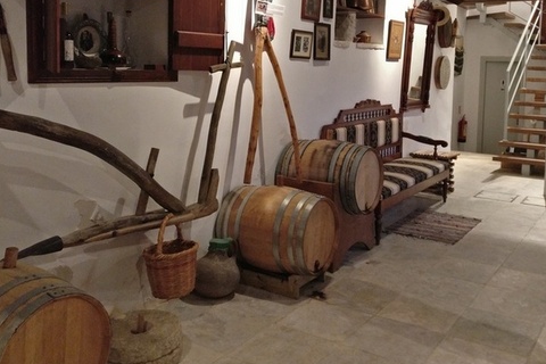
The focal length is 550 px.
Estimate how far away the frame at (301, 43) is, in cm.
444.1
